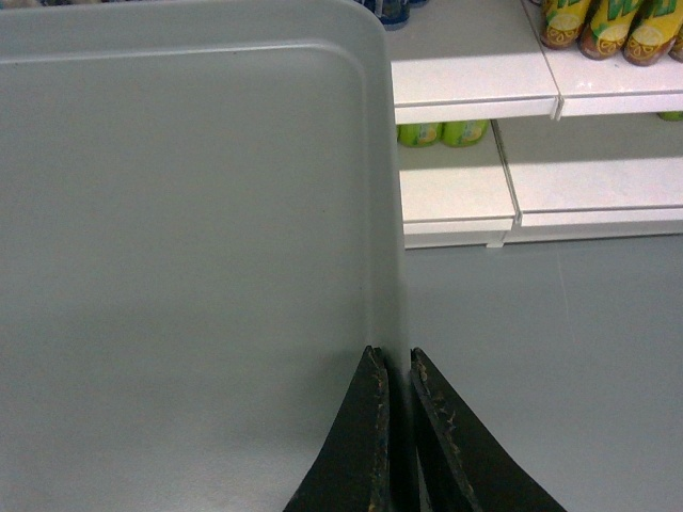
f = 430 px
**Estimate the camera's range to the tray @ (193, 235). Measure in cm. No need to be exact. Use a full sentence.**
The tray @ (193, 235) has a depth from the camera of 13 centimetres.

**Estimate the camera's range to the spot at (655, 182). Measure in cm. No need to be exact. Use a full sentence.**
The spot at (655, 182) has a depth from the camera of 93 centimetres.

**Estimate the camera's range to the spot at (285, 401). Measure in cm. No need to be exact. Use a full sentence.**
The spot at (285, 401) has a depth from the camera of 10 centimetres.

**Estimate the camera's range to the spot at (9, 345). Measure in cm. No need to be exact. Use a full sentence.**
The spot at (9, 345) has a depth from the camera of 11 centimetres.

**Estimate the camera's range to the spot at (228, 118). Measure in cm. No need to be exact. Use a full sentence.**
The spot at (228, 118) has a depth from the camera of 15 centimetres.

